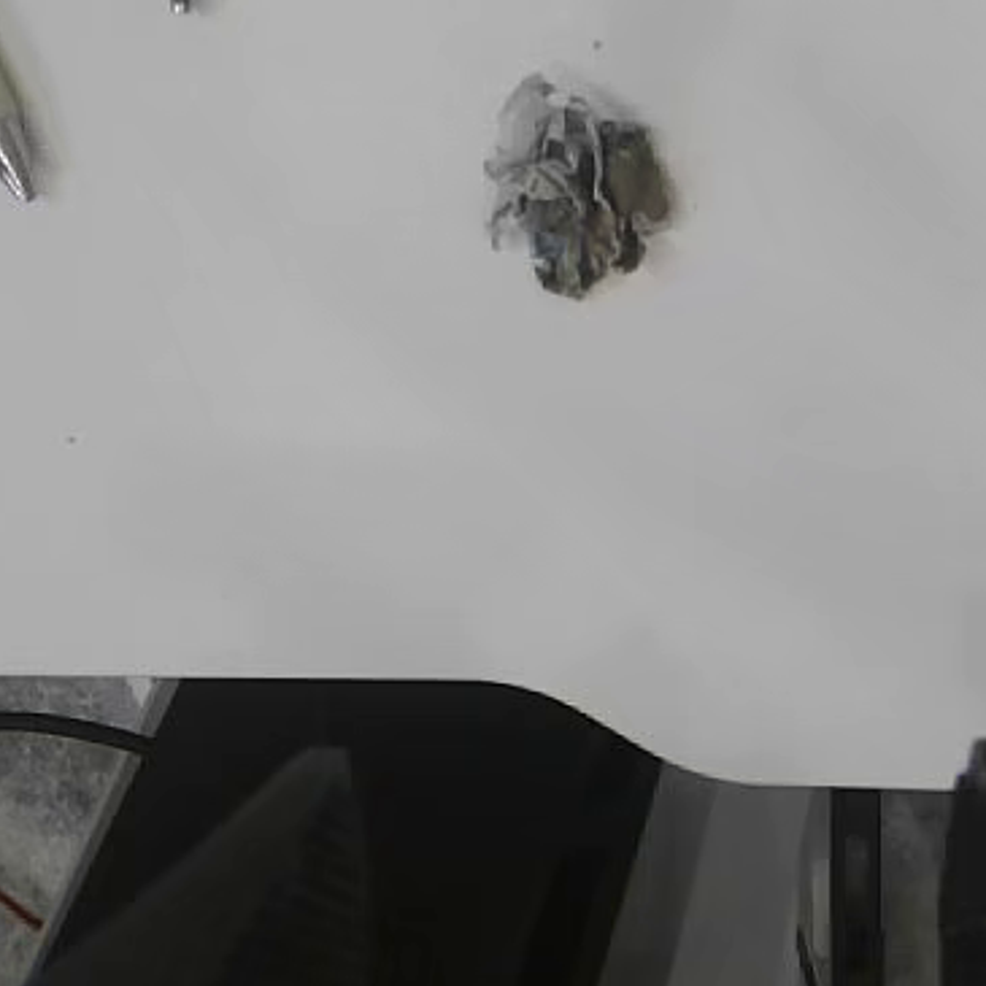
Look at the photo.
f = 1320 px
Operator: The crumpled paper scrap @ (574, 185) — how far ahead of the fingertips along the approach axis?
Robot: 147 mm.
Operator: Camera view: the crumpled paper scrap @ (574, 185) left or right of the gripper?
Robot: From what I can see, left.
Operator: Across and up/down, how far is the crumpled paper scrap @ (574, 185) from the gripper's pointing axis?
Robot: Shift 10 mm to the left and 26 mm up.
